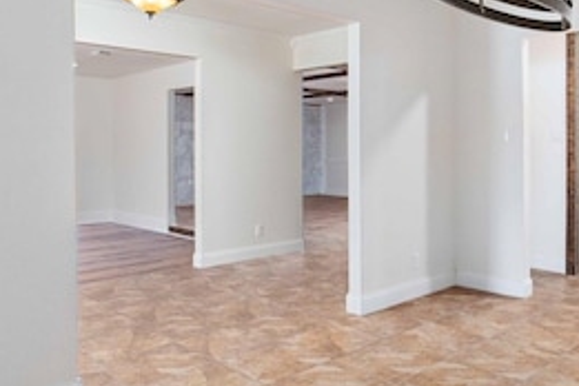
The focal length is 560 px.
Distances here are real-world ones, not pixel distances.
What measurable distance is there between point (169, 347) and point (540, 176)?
146 inches

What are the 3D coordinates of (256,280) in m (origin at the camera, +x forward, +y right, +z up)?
(5.56, -0.27, -0.82)

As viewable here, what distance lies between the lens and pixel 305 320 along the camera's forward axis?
423 centimetres

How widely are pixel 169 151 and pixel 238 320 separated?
4.51m

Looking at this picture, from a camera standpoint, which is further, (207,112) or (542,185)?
(207,112)

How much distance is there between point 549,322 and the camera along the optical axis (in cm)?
386

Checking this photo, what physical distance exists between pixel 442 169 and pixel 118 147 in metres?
6.32

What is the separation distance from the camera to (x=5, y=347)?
9.11ft

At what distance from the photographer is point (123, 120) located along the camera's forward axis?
944 centimetres

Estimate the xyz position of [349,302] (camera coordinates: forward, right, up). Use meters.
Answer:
(4.37, 0.50, -0.83)

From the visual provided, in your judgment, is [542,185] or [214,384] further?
[542,185]

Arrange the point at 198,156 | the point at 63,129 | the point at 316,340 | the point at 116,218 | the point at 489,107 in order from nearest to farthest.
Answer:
the point at 63,129 < the point at 316,340 < the point at 489,107 < the point at 198,156 < the point at 116,218

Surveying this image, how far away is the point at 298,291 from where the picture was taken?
508 cm

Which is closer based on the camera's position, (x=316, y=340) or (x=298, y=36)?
(x=316, y=340)

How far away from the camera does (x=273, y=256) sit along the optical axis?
6.77m

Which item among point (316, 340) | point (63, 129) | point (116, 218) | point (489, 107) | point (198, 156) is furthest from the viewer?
point (116, 218)

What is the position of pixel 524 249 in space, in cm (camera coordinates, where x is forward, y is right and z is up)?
(453, 200, -47)

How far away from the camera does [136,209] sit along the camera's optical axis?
9302 mm

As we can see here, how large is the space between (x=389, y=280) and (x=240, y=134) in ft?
9.27

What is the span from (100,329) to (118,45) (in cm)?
293

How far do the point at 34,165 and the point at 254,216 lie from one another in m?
4.01

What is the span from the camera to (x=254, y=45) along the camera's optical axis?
6.58m

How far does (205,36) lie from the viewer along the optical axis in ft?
20.3
